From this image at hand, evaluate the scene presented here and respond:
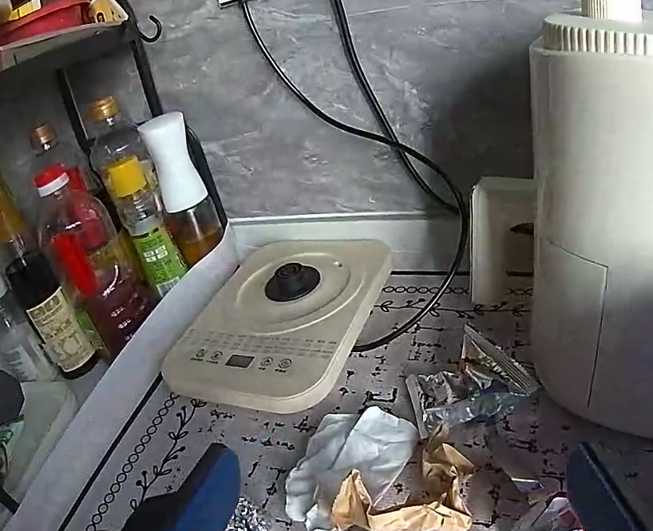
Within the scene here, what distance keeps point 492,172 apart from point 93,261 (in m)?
0.39

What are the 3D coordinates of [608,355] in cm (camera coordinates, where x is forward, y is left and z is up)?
(24.5, -16.1, -5.0)

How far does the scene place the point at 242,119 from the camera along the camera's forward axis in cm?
51.7

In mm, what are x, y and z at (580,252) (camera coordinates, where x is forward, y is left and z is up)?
(233, -132, 9)

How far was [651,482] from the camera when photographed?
236mm

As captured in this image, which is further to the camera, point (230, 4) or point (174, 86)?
point (174, 86)

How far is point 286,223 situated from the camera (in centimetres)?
56.4

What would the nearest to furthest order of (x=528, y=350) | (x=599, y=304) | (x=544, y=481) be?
1. (x=599, y=304)
2. (x=544, y=481)
3. (x=528, y=350)

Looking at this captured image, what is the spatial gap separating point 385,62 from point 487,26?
0.328 ft

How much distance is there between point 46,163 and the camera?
1.652 ft

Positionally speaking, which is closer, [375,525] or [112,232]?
[375,525]

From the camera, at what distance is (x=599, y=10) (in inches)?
8.64

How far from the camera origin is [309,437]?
13.91 inches

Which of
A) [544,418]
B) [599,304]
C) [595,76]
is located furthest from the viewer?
[544,418]

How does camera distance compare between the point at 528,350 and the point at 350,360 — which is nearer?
the point at 528,350

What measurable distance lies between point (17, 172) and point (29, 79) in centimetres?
20.0

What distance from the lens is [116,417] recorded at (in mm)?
413

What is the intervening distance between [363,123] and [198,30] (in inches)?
8.26

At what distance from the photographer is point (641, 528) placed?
64mm

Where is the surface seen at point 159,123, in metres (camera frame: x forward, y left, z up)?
(0.480, 0.178, 0.149)

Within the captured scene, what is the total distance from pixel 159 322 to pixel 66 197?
16.0 cm

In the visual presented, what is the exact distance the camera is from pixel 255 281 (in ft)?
1.68

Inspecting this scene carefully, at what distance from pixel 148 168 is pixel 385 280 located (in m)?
0.27
